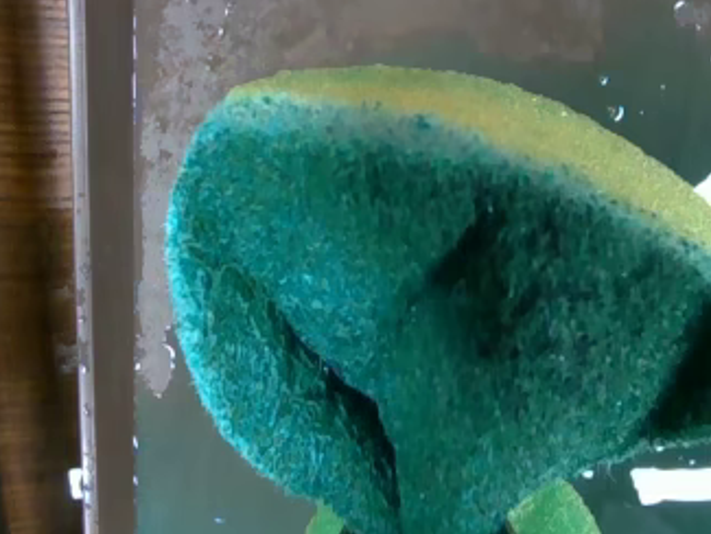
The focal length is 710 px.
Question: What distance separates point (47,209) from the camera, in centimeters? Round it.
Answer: It's roughly 20 cm from the lens.

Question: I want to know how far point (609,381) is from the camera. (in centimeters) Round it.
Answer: I'd say 6 cm.

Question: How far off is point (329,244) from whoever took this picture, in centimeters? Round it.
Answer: It's 7 cm away.

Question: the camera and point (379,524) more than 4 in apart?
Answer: No.

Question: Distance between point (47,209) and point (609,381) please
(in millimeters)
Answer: About 177 mm.

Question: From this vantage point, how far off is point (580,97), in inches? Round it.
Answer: I'd say 8 in.

